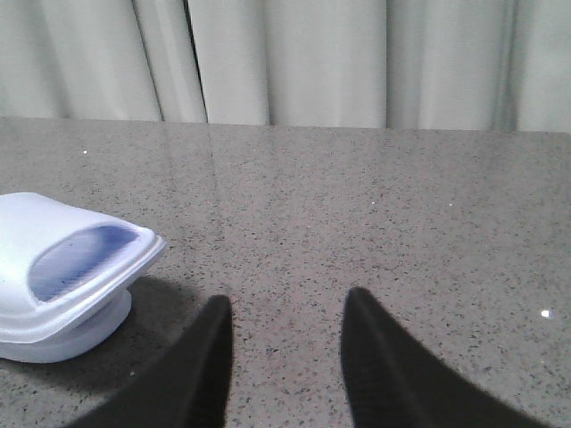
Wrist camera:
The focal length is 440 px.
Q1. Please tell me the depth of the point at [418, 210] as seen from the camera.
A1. 16.4 inches

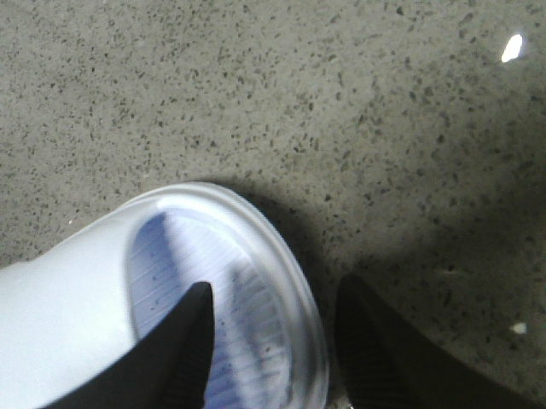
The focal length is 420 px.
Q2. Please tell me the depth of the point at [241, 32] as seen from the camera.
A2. 6.7 inches

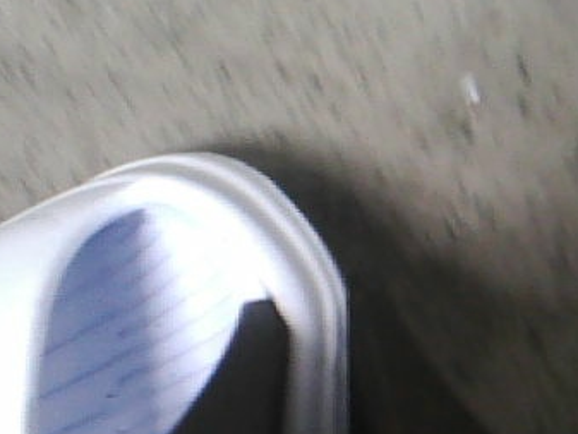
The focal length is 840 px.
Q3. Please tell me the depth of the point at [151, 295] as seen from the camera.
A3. 6.4 inches

